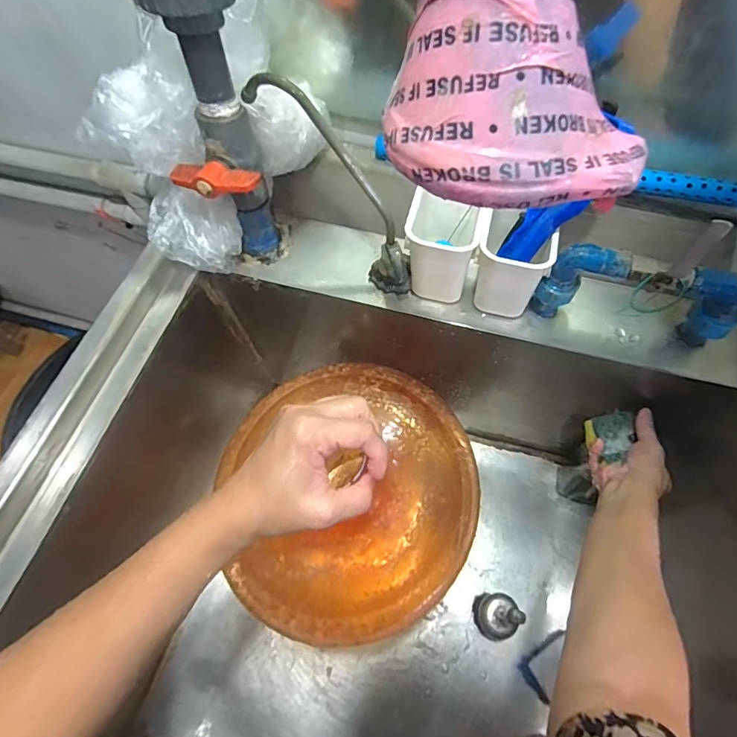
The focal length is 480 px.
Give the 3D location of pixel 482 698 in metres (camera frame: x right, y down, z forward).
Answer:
(0.172, 0.461, 0.744)

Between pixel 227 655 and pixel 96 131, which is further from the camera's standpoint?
pixel 227 655

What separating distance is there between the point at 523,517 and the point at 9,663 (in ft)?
2.283

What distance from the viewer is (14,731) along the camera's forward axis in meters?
0.297

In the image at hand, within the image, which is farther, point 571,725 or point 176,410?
point 176,410

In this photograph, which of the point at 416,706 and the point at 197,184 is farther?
the point at 416,706

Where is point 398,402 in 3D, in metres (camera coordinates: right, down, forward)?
(0.035, 0.029, 0.489)

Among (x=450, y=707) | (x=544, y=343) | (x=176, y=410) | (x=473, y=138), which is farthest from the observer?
(x=176, y=410)

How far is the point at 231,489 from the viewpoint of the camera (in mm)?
348

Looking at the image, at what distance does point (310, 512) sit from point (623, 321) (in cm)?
39.5

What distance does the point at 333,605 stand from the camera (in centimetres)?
44.4

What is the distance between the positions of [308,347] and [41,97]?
0.568 m

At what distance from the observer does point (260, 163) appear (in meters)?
0.495

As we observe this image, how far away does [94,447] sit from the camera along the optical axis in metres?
0.502

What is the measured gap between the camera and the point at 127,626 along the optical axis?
325 mm

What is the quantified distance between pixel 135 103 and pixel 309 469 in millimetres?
395

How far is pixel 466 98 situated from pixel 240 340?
674mm

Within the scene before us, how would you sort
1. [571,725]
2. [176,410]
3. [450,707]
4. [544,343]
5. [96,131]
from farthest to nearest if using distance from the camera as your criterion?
[176,410]
[450,707]
[544,343]
[96,131]
[571,725]

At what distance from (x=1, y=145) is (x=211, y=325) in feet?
1.674

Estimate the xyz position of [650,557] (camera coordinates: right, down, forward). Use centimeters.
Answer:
(25.3, 16.4, 42.5)

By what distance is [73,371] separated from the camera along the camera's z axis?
0.499m

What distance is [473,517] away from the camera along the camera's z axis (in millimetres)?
491

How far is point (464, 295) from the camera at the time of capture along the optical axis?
1.745 ft
